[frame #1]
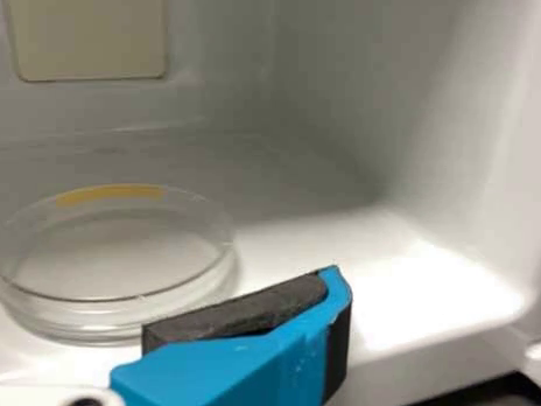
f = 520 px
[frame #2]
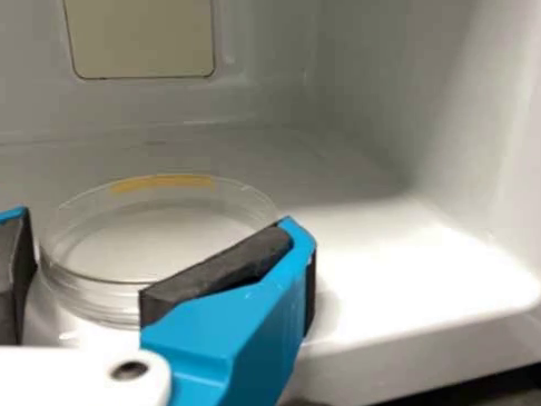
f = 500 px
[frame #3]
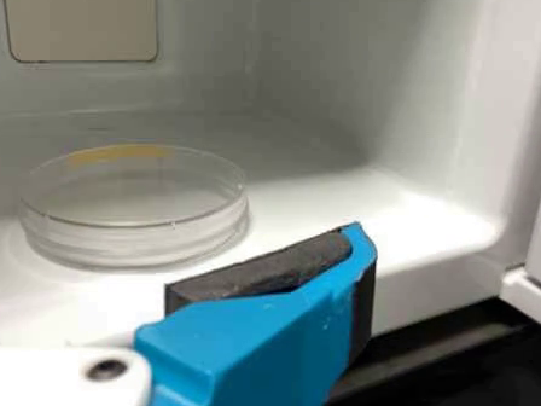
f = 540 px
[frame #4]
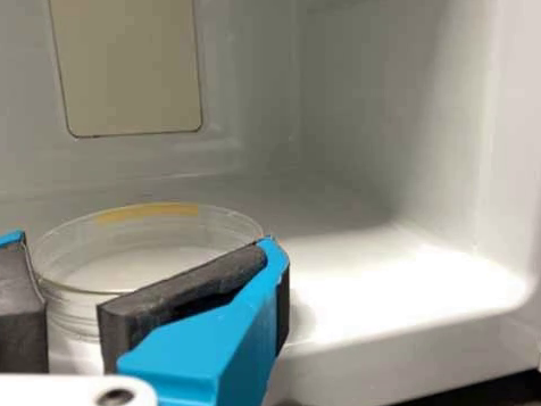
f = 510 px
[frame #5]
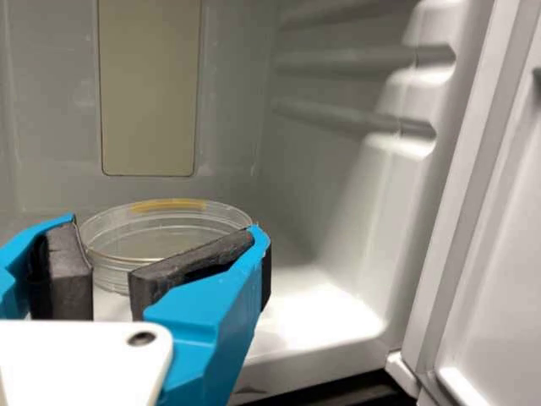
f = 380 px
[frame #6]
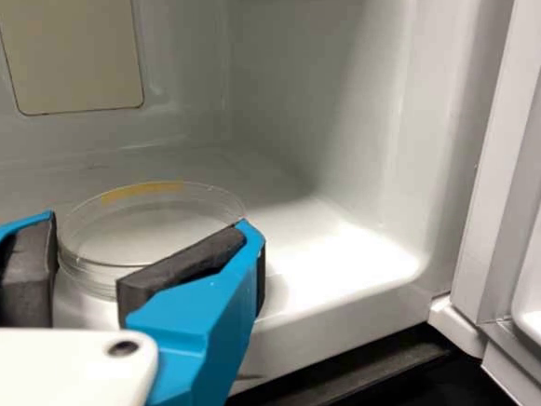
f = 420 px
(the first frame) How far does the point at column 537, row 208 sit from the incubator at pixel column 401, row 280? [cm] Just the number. 6.5
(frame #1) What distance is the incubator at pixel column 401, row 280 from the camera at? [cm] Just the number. 24.1
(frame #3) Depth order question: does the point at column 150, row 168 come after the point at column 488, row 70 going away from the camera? yes
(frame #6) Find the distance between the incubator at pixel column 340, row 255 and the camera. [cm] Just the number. 23.5
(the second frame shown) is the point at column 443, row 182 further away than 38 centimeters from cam no
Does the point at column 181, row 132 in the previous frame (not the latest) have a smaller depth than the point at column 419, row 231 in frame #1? no
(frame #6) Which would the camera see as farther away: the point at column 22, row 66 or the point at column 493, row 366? point at column 22, row 66
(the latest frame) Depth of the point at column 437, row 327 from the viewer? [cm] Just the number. 23.1
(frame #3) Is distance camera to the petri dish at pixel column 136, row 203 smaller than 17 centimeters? no
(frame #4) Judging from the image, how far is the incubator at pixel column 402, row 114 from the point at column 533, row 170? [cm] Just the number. 10.8
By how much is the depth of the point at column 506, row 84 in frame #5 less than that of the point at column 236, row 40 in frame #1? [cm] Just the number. 22.9
